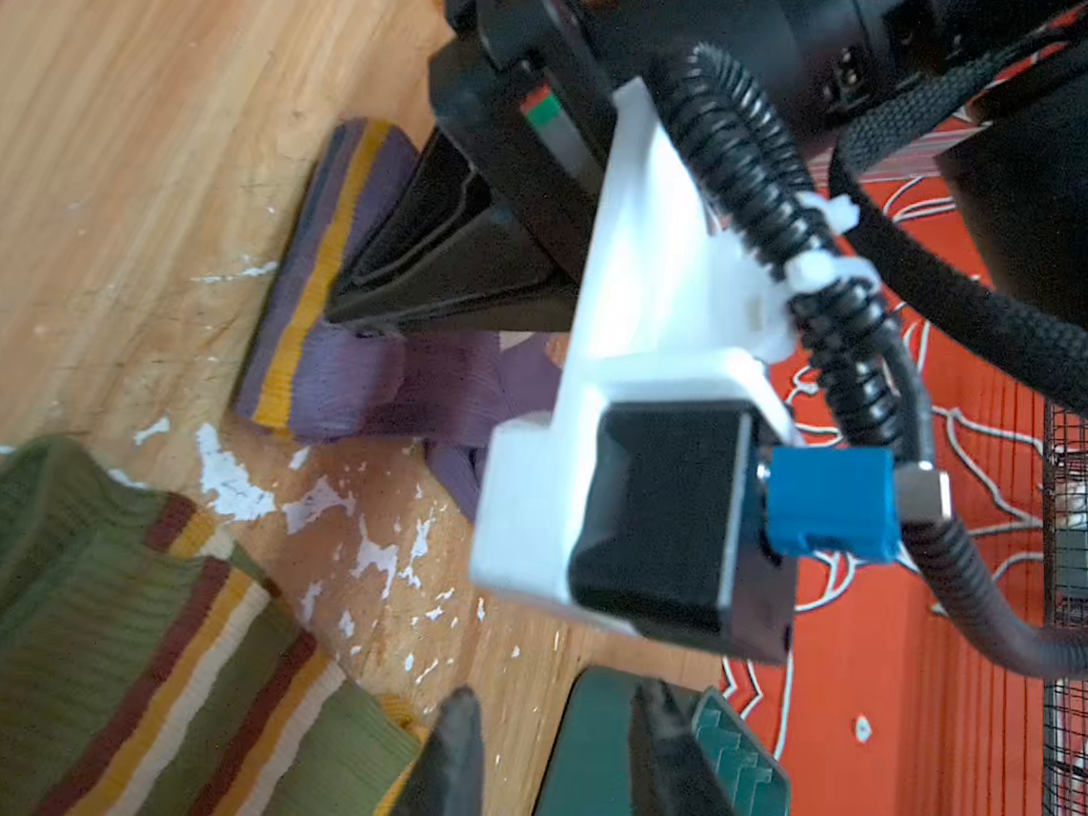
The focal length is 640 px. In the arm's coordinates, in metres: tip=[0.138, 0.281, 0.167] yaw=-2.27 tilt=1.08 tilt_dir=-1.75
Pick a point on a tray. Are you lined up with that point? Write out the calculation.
Tray: at (582, 795)
Going straight down, the gripper lands at: (103, 556)
Error right in the image ≈ 0.230 m
Error up in the image ≈ -0.187 m
Image right, in the arm's axes = (cos(yaw), sin(yaw)) = (cos(-2.27), sin(-2.27)) = (-0.644, -0.765)
Image up, in the arm's axes = (-sin(yaw), cos(yaw)) = (0.765, -0.644)
Move = error right * image right + error up * image up = 0.230 * (-0.644, -0.765) + (-0.187) * (0.765, -0.644) = (-0.291, -0.056) m
Goal = tip + move = (0.138, 0.281) + (-0.291, -0.056) = (-0.153, 0.225) m
Length of the move = sqrt((-0.291)^2 + (-0.056)^2) = 0.296 m
Lined up (within 0.02 m)? 0.296 >= 0.02, so no
